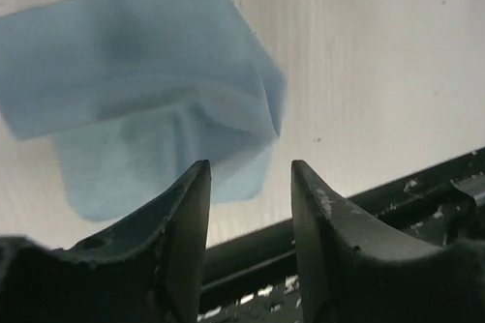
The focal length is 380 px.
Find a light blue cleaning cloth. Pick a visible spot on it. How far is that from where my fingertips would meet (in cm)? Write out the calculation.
Where the fingertips would meet: pixel (248, 169), depth ≈ 14.9 cm
Light blue cleaning cloth: pixel (146, 76), depth ≈ 15.5 cm
Forward = object depth - fingertip depth = 15.5 - 14.9 = 0.6 cm
Right of the fingertips ≈ -4.2 cm
Down from the fingertips ≈ -3.7 cm
Straight-line distance = √(forward² + right² + down²) = √(0.6² + (-4.2)² + (-3.7)²) = 5.6 cm
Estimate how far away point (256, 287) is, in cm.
22.3
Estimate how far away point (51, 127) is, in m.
0.15
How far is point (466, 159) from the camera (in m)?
0.27
